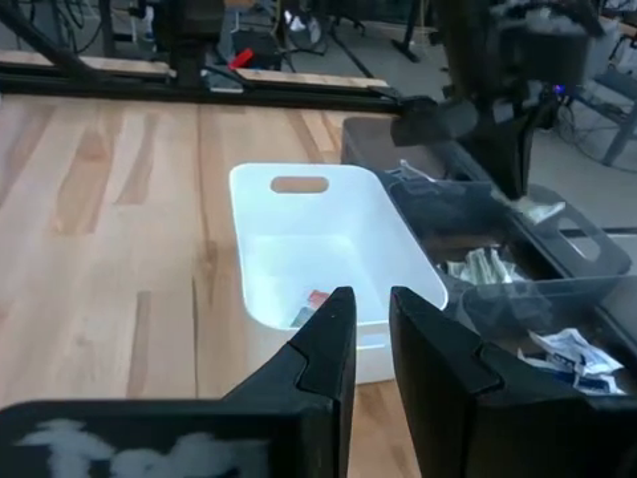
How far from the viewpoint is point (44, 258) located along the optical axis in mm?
383

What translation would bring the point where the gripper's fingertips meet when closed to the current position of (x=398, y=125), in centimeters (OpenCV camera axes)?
(4.1, -9.8, 19.6)

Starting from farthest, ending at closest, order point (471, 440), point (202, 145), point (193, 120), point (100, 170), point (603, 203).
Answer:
point (603, 203), point (193, 120), point (202, 145), point (100, 170), point (471, 440)

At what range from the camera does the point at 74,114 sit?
23.78 inches

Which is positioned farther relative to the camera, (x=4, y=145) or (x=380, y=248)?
(x=4, y=145)

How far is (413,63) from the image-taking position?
4266 mm

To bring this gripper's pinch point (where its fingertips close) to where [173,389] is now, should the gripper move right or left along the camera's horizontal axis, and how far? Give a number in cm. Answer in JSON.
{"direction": "left", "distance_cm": 11.5}

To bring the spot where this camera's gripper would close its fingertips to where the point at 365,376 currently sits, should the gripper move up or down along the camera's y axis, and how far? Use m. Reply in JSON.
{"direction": "down", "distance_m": 0.082}

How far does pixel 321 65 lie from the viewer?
370.0 centimetres

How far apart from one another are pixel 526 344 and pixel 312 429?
360 mm

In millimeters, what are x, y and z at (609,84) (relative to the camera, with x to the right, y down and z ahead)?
(2041, -1083, 2886)

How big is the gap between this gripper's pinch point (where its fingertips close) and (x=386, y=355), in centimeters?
20.1

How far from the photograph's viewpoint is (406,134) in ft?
0.981

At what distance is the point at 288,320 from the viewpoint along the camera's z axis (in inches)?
14.07

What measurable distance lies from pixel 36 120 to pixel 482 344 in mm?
661

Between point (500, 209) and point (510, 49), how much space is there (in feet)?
0.741

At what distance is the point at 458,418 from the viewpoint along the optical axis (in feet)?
0.204

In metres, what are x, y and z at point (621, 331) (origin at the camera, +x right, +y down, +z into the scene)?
(0.267, 0.081, 0.365)

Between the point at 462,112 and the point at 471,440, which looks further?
the point at 462,112

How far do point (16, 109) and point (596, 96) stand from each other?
375.8cm

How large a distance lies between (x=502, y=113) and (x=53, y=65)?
67.4 centimetres

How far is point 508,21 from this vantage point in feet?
0.934

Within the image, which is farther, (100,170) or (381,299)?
(100,170)

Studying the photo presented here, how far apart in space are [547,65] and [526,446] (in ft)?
0.972

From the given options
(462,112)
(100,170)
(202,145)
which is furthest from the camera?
(202,145)

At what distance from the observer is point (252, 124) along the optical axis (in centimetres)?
66.1

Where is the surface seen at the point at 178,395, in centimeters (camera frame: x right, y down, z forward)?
(-9.5, 10.6, 29.9)
